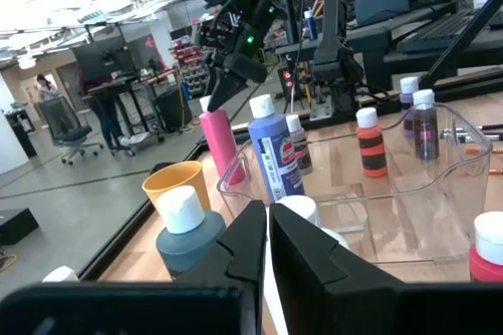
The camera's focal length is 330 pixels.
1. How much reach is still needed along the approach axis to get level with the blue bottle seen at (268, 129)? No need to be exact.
Around 26 cm to go.
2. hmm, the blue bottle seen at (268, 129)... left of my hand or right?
Right, as far as I can tell.
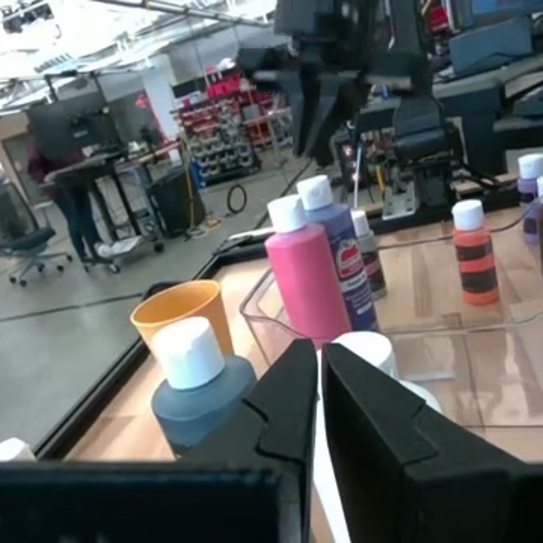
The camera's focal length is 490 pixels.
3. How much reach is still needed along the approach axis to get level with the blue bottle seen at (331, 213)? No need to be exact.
Around 29 cm to go.
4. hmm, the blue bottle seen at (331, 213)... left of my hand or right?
Right, as far as I can tell.
